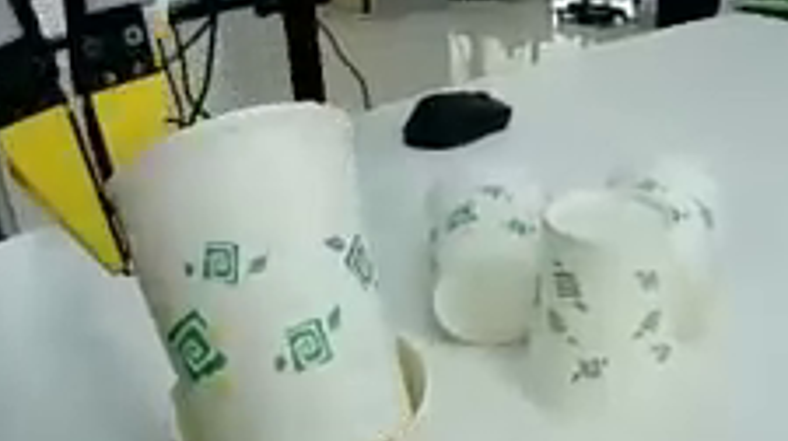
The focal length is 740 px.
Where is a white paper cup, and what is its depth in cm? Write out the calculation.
Pixel: (607, 341)
Endpoints: (541, 301), (674, 301)
Apparent span = 674 − 541 = 133 px
Real span ≈ 5.6 cm
Distance from the camera = focal length × real span ÷ apparent span = 740 × 5.6 ÷ 133 = 31.2 cm
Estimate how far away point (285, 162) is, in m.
0.17
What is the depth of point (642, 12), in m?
4.36
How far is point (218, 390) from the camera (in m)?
0.17
